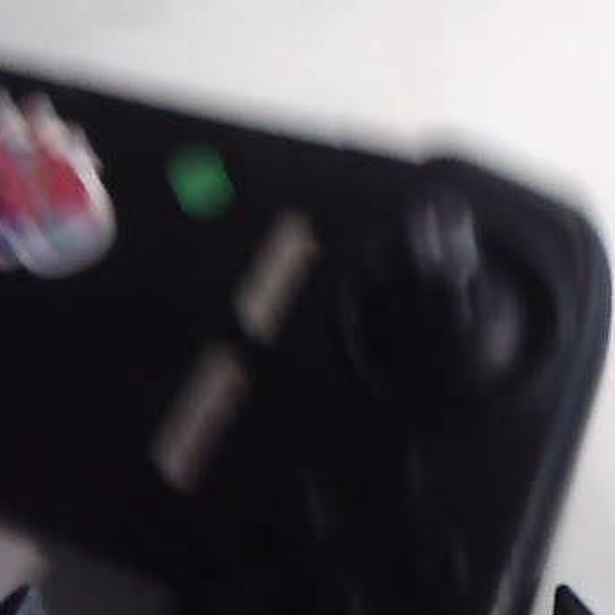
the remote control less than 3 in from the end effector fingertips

Yes

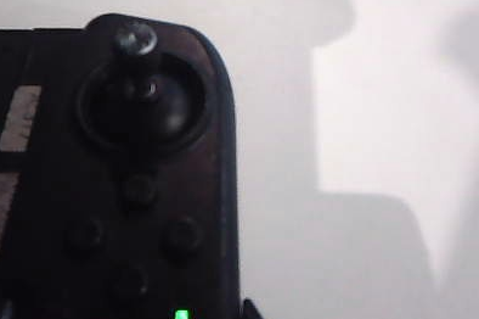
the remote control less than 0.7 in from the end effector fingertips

No

